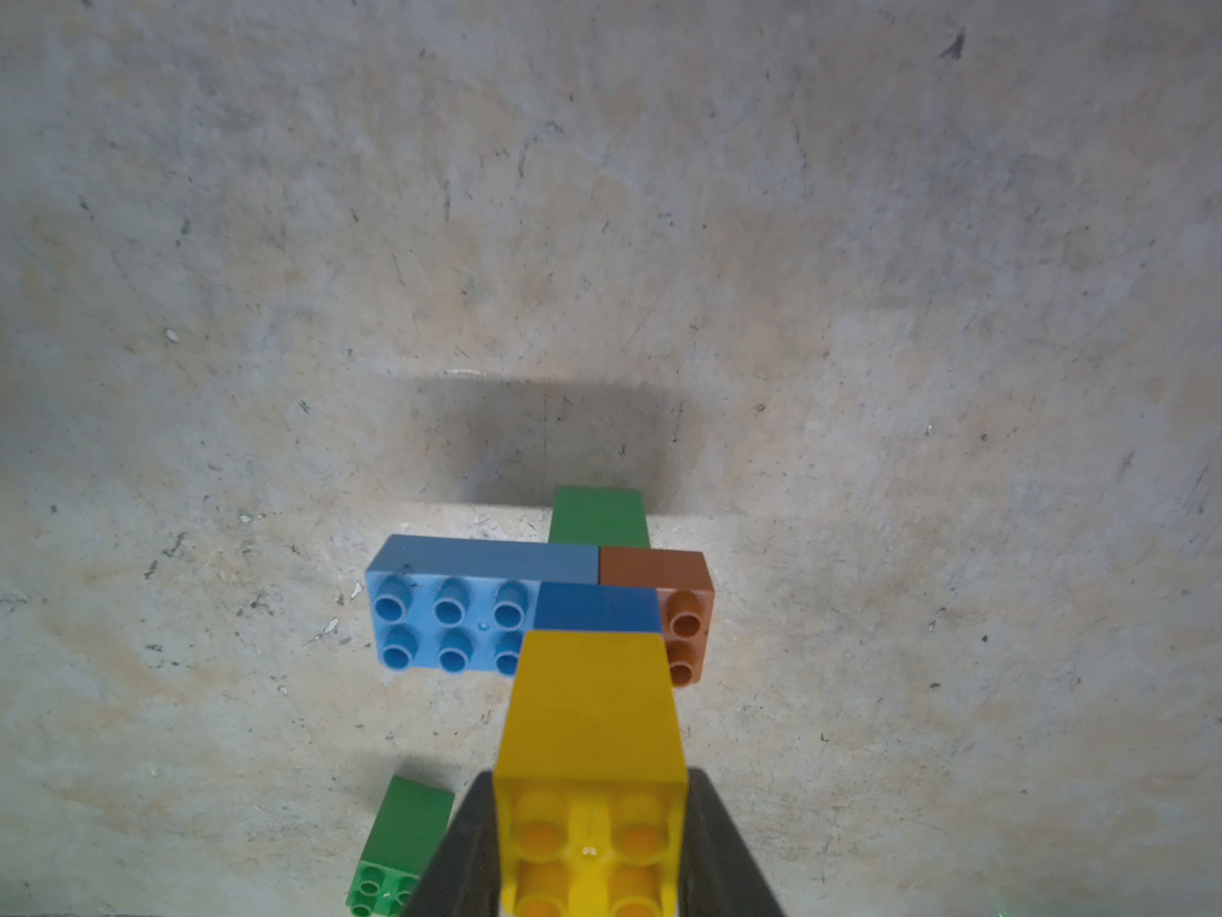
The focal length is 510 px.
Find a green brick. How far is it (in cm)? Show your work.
Pixel: (596, 513)
Edges: (552, 514), (645, 519)
Apparent span = √((645 − 552)² + (519 − 514)²) = 93 px
Physical span ≈ 3.2 cm
Distance from the camera = focal length × physical span / apparent span = 510 × 3.2 / 93 = 17.5 cm
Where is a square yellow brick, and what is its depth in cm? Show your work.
Pixel: (591, 759)
Edges: (494, 773), (686, 773)
Apparent span = 686 − 494 = 192 px
Physical span ≈ 3.2 cm
Distance from the camera = focal length × physical span / apparent span = 510 × 3.2 / 192 = 8.5 cm
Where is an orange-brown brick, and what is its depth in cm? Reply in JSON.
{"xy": [667, 571], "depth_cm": 14.6}
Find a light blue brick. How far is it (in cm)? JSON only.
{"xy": [454, 590], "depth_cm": 14.0}
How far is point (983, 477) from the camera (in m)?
0.190
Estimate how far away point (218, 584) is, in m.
0.211
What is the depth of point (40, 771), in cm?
25.3
